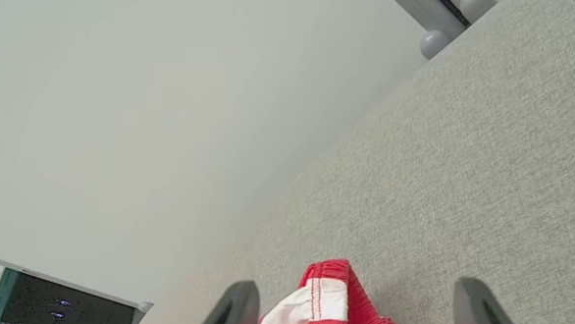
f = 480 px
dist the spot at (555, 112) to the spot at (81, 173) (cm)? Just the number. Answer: 79.7
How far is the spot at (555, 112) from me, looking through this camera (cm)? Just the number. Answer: 24.5
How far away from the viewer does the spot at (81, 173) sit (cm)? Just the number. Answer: 86.8
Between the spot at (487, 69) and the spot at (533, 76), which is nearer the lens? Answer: spot at (533, 76)
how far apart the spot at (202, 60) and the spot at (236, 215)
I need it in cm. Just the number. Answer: 34.2
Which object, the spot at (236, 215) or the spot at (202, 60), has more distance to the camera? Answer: spot at (236, 215)
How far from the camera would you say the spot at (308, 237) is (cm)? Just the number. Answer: 39.7
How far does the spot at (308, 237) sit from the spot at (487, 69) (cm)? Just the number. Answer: 18.9
